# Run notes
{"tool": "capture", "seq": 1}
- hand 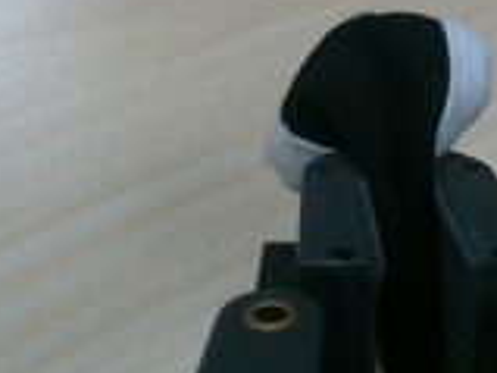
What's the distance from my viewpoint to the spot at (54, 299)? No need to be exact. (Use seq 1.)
Approximately 19 centimeters.

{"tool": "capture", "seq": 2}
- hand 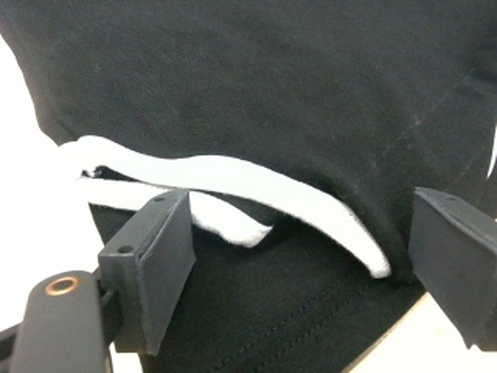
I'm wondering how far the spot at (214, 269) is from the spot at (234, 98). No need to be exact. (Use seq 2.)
I get 9 centimeters.

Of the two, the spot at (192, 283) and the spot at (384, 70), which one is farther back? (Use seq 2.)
Probably the spot at (384, 70).

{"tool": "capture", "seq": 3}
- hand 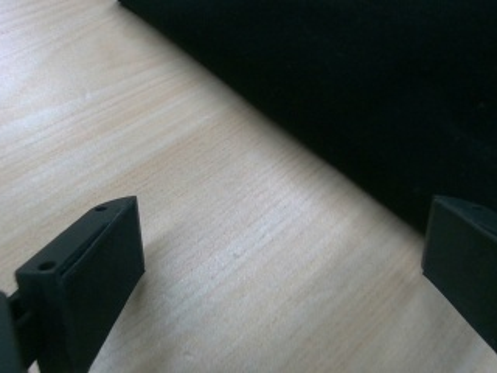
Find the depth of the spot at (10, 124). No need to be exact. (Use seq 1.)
The spot at (10, 124) sits about 23 centimeters away.

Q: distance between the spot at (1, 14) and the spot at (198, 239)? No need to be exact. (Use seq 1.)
I get 12 centimeters.

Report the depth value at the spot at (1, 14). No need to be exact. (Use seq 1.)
It's 26 centimeters away.

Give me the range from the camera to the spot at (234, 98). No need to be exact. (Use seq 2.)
About 16 centimeters from the camera.

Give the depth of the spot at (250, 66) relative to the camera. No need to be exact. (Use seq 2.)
Somewhere near 17 centimeters.

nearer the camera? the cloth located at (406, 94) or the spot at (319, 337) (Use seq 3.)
The spot at (319, 337).

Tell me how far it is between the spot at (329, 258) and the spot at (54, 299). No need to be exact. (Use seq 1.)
It comes to 13 centimeters.

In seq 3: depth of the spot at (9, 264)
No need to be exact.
About 11 centimeters.

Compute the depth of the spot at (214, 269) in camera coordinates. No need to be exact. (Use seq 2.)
It's about 11 centimeters away.

